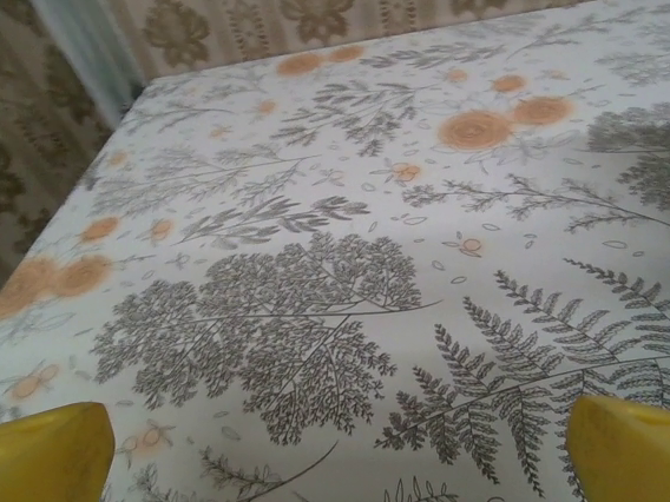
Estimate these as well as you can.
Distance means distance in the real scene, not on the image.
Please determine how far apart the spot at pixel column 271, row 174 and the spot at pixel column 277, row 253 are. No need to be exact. 0.07 m
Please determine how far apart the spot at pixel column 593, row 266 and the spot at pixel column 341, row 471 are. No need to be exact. 0.13 m
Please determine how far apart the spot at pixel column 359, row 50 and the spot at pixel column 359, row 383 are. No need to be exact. 0.30 m
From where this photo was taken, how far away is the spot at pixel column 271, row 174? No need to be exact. 0.28 m
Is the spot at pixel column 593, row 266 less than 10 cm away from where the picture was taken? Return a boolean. false
